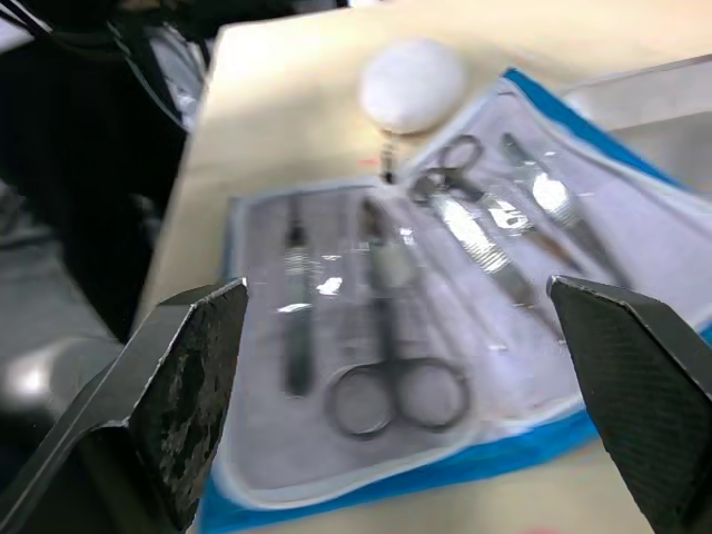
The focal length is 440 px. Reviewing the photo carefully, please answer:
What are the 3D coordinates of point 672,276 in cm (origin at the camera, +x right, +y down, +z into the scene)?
(11.0, 0.5, 15.0)

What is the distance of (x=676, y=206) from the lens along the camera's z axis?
18.0cm

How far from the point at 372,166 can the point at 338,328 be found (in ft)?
0.404

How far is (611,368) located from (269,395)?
102mm

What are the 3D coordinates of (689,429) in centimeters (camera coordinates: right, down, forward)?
(4.6, 2.3, 5.9)

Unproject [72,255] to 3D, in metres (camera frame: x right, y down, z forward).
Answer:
(-0.550, -0.015, 0.833)

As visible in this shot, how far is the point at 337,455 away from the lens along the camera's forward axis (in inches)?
4.91

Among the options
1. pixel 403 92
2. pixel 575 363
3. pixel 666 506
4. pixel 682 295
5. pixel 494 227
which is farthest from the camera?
pixel 403 92

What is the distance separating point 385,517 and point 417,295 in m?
0.078

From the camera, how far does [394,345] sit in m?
0.150

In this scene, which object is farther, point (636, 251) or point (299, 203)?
point (299, 203)

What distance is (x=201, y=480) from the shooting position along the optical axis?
70 millimetres

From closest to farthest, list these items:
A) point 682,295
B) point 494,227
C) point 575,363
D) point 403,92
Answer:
point 575,363 → point 682,295 → point 494,227 → point 403,92

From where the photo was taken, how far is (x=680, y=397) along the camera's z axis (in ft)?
0.199

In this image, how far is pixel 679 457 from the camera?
6.1 cm

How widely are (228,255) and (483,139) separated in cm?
15.0

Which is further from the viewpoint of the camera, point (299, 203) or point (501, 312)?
point (299, 203)

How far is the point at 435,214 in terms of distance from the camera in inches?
7.88

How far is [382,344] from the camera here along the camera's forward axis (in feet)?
0.497

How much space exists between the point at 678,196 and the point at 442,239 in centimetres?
10.3

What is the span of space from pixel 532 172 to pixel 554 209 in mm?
31

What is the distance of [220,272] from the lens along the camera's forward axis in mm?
197

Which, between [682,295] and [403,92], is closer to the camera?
[682,295]
